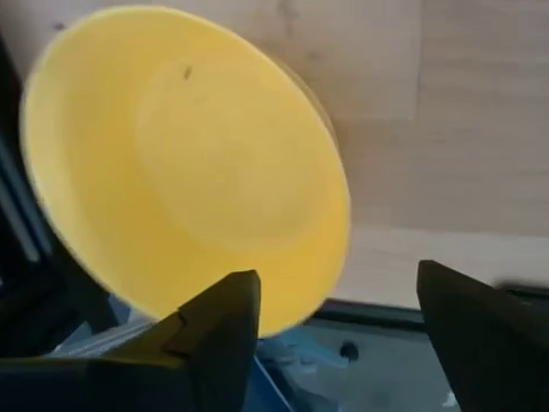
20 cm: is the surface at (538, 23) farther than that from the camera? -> No.
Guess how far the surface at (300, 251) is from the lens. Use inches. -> Close to 7.0 in.
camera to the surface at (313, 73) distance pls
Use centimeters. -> Around 14.6 cm.
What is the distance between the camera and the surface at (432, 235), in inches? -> I'd estimate 6.1 in.
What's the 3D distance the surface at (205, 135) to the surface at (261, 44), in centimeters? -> Close to 5.1 cm.
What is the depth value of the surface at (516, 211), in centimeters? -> About 13.5 cm.
